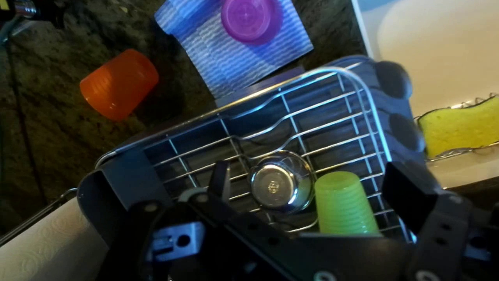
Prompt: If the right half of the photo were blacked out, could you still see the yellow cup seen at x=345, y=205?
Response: No.

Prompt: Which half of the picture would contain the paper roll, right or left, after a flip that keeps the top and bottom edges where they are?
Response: Right.

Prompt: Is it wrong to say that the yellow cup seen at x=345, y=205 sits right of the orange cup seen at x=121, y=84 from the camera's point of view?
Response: No.

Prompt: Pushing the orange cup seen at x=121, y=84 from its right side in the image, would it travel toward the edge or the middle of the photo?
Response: The edge.

